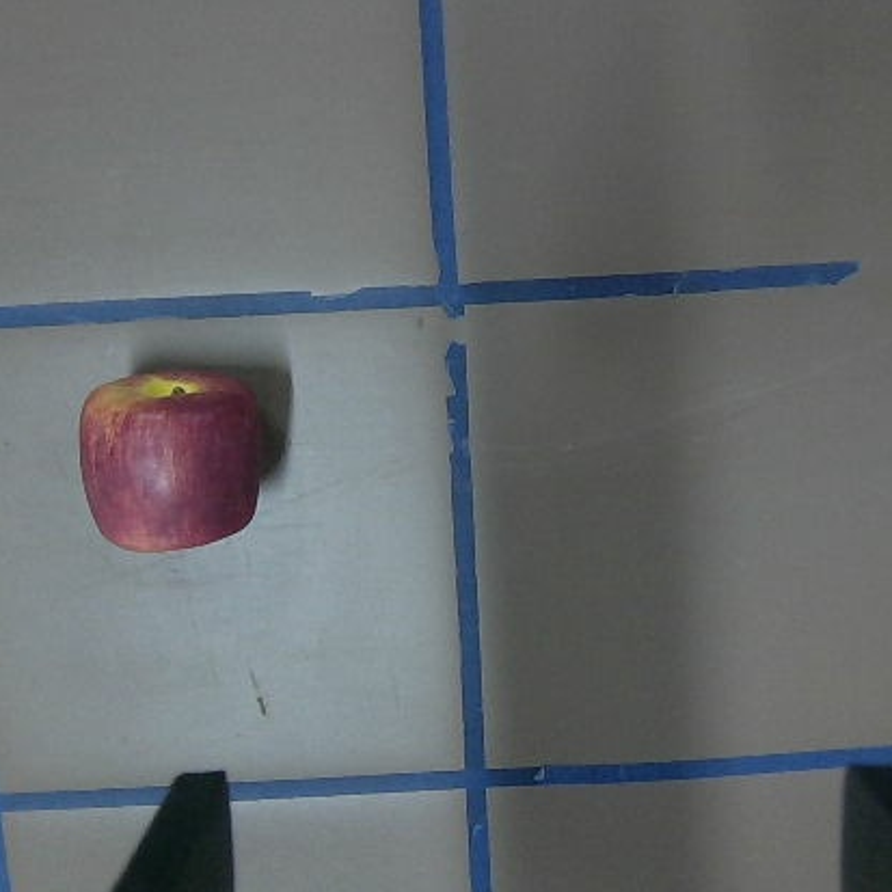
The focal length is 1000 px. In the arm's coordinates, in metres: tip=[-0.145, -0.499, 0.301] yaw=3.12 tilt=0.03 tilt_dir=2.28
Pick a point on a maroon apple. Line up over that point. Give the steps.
Maroon apple: pixel (171, 437)
Going straight down, the gripper lands at: (471, 463)
Offset right in the image ~ -0.121 m
Offset up in the image ~ 0.024 m
Image right, in the arm's axes = (cos(yaw), sin(yaw)) = (cos(3.12), sin(3.12)) = (-1.000, 0.022)
Image up, in the arm's axes = (-sin(yaw), cos(yaw)) = (-0.022, -1.000)
Move = offset right * image right + offset up * image up = -0.121 * (-1.000, 0.022) + 0.024 * (-0.022, -1.000) = (0.120, -0.027) m
New position = tip + move = (-0.145, -0.499) + (0.120, -0.027) = (-0.025, -0.526) m
Length of the move = sqrt(0.120**2 + (-0.027)**2) = 0.123 m
Lined up to begin with (within 0.02 m)? 0.123 >= 0.02, so no
